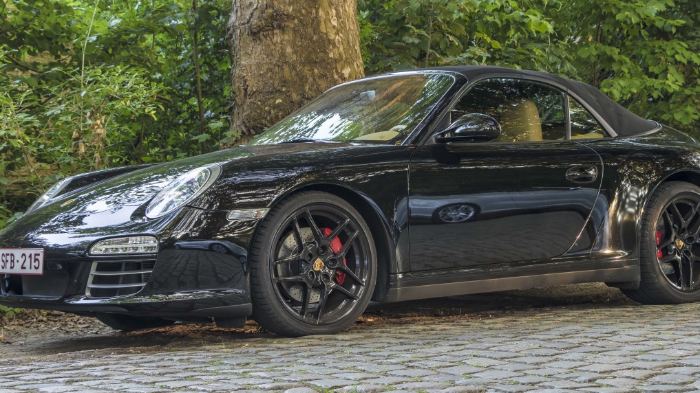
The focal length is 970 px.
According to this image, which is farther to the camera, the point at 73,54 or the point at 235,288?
the point at 73,54

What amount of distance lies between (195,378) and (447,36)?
617 cm

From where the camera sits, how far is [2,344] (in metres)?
5.66

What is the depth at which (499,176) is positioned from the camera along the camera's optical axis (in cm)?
535

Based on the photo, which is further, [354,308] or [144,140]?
[144,140]

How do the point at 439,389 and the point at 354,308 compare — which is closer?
the point at 439,389

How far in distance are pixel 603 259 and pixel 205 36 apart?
522cm

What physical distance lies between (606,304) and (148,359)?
11.3ft

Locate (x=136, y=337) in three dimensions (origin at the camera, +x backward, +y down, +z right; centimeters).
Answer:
(-553, 79, -120)

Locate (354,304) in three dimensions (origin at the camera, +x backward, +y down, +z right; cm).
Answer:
(-491, 55, 2)

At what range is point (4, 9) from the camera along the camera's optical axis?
8338 millimetres

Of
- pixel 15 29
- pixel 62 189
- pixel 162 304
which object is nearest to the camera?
pixel 162 304

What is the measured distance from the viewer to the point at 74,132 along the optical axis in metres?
7.26

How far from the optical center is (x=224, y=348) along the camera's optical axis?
456 cm

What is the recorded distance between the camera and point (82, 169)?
7.22 metres

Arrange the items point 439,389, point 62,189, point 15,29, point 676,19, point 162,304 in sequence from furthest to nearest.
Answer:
point 676,19, point 15,29, point 62,189, point 162,304, point 439,389

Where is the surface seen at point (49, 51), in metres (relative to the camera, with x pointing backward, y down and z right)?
(-8.54, -1.27, -2.62)

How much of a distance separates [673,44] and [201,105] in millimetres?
5849

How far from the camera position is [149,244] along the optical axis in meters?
4.42

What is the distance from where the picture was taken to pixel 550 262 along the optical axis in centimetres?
561

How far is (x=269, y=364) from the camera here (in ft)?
13.0

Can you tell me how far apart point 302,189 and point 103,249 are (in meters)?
0.98

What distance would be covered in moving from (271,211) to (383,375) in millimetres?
1236
